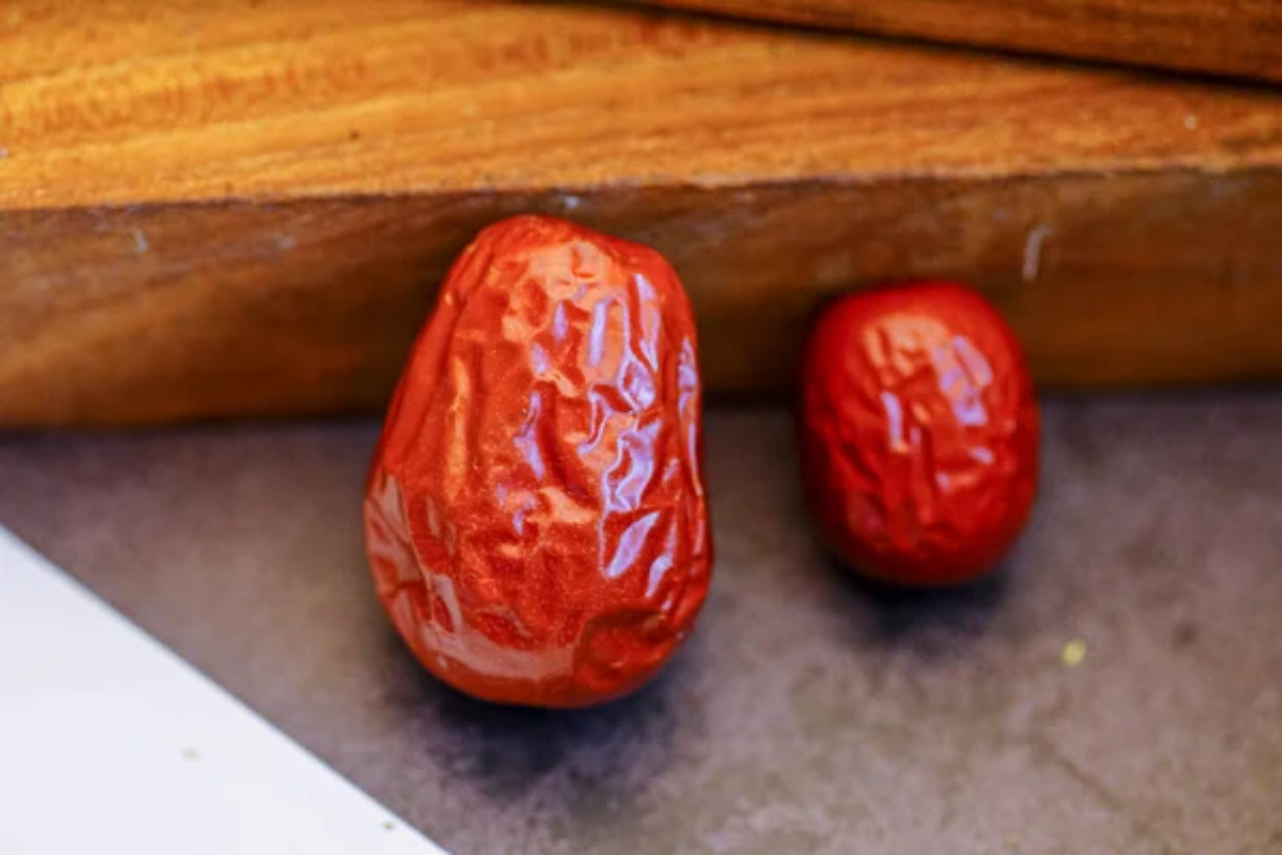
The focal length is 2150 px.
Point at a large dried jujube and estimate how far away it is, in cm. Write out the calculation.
Position in the image: (545, 473)
Opposite edges: (528, 704), (563, 221)
Size in the image = √((563 - 528)² + (704 - 221)²) = 484 px
True size ≈ 4.3 cm
Distance = focal length · true size / size in the image = 2150 · 4.3 / 484 = 19.1 cm
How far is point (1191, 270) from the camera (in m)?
0.217
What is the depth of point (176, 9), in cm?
21.6
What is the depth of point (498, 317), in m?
0.191
